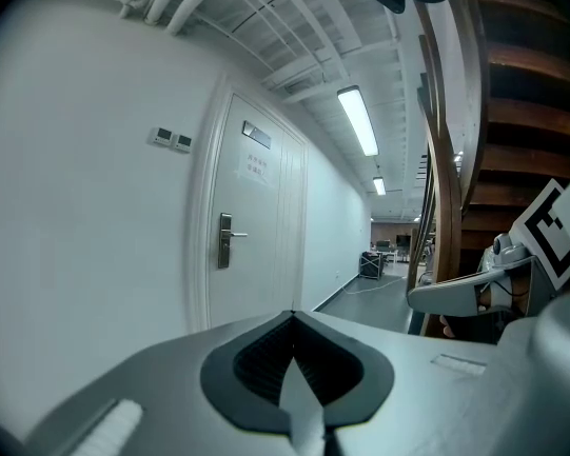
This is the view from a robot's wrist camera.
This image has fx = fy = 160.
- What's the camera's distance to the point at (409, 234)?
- Around 4.04 m.
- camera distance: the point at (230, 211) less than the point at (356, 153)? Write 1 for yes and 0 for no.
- 1
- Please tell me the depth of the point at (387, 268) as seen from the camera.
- Around 4.28 m.
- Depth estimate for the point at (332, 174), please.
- Around 2.26 m.
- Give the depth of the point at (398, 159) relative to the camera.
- Around 2.48 m.
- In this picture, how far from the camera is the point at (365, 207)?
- Around 4.17 m.
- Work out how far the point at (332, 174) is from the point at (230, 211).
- Around 1.82 m.
